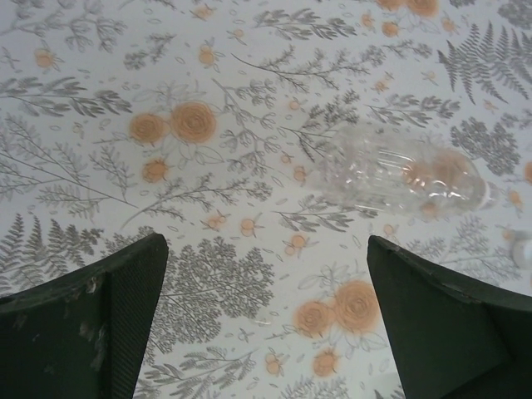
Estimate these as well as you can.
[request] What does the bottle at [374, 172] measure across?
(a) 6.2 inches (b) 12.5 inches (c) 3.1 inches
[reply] (c)
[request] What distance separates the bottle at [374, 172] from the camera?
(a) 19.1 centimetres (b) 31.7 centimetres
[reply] (b)
